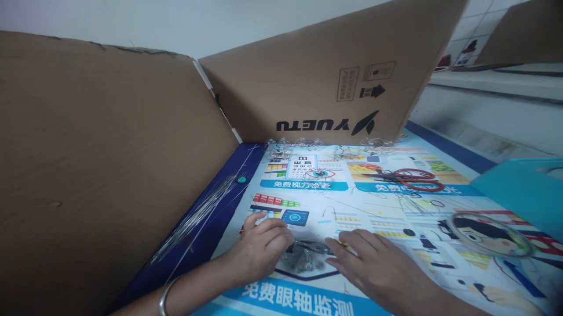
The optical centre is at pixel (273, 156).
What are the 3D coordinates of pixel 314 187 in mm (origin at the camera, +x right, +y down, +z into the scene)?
(116, 116, 392)

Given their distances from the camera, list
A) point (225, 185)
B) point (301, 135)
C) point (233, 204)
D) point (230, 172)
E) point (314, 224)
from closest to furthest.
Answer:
point (314, 224) → point (233, 204) → point (225, 185) → point (230, 172) → point (301, 135)

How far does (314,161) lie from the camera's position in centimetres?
50.0

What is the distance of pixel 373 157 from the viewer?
0.467m

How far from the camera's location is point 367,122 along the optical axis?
1.545 feet

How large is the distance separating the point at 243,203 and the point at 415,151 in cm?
59.0

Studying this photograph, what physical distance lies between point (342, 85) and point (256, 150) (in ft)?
1.449

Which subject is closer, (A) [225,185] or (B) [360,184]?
(B) [360,184]

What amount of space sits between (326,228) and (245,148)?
0.532 metres

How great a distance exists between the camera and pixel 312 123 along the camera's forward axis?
0.537 metres

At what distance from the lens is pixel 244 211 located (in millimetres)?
359

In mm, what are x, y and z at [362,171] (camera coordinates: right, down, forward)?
(269, 60, 418)

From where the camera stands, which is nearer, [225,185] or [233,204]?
[233,204]

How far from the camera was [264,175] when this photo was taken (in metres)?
0.472

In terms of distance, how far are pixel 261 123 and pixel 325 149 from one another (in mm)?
317

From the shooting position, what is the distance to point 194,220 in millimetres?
362

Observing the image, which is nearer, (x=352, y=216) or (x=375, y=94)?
(x=352, y=216)

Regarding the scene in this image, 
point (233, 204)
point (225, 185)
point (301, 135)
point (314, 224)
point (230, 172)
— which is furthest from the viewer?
point (301, 135)

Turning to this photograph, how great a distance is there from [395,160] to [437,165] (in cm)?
9.4

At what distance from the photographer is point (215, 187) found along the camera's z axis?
1.517 ft

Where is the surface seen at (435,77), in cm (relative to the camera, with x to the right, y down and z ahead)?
(72.8, -47.0, 62.0)

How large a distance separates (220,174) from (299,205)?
323mm

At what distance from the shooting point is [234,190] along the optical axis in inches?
17.32
